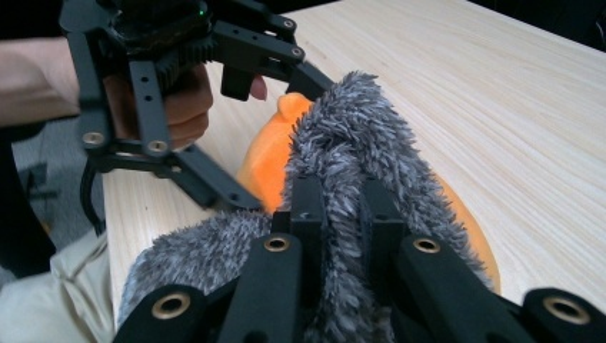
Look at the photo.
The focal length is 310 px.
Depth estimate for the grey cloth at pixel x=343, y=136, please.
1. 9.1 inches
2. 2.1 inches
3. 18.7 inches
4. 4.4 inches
4
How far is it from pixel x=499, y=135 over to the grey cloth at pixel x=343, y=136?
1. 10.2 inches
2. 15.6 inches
1
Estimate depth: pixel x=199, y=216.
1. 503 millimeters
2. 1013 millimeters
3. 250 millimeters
3
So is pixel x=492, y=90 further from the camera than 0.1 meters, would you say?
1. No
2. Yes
2
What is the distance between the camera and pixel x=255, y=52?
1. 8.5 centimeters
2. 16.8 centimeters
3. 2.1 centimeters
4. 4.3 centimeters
2
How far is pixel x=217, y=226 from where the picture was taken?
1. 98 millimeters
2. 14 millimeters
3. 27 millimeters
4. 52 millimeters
1
